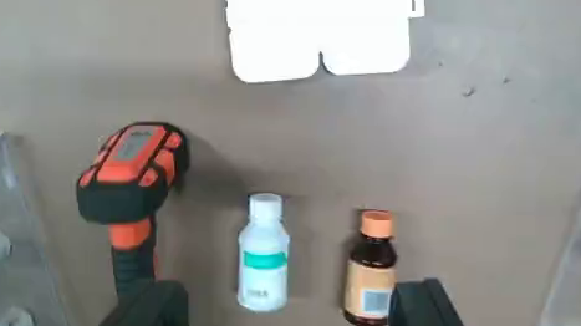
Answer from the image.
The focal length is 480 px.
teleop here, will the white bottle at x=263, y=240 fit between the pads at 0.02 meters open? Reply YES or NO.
NO
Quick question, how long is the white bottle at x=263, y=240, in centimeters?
Approximately 10.4 centimeters.
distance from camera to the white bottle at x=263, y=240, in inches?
I'd estimate 16.5 inches.
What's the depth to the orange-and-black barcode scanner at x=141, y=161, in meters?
Depth: 0.381 meters.
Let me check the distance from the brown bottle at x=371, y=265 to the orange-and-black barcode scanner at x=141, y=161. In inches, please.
8.3 inches or so.
